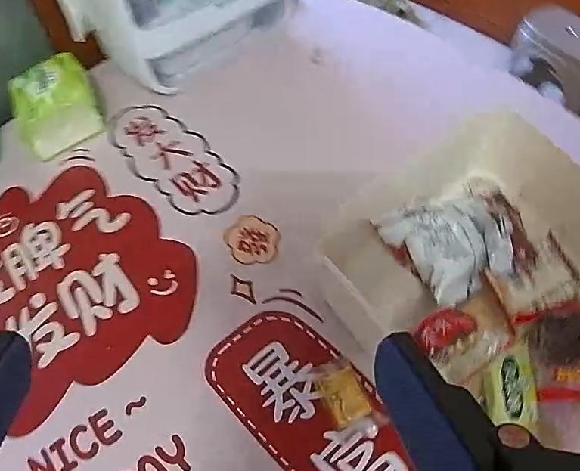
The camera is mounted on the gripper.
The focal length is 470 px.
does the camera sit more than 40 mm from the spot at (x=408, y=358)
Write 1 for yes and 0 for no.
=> 1
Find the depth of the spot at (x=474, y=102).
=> About 527 mm.
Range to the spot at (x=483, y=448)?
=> It's 74 mm away.
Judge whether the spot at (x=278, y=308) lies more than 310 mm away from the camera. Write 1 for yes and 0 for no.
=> 1
